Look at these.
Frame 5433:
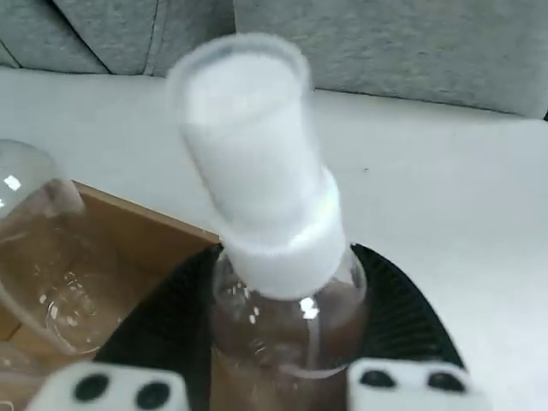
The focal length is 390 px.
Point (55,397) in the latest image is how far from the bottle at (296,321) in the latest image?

5.0 centimeters.

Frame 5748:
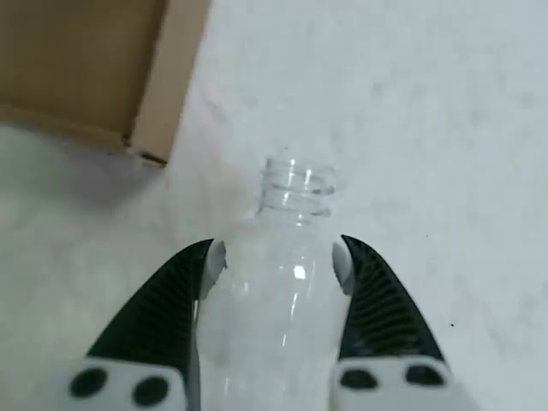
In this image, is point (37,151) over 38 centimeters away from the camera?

Nope.

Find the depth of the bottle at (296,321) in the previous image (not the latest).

9.2 centimeters.

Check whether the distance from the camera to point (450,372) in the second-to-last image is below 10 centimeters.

Yep.

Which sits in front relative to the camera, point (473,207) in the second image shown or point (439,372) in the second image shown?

Point (439,372) in the second image shown.

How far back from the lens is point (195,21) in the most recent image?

18.8 centimeters.

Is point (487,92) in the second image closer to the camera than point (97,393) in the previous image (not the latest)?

Nope.

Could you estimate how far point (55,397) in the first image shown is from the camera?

6.8 centimeters.

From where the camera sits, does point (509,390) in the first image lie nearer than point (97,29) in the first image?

Yep.

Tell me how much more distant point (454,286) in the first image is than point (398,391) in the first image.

12.5 centimeters.

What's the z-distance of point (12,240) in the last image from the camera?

19.3 centimeters.

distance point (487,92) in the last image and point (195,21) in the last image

15.4 centimeters.

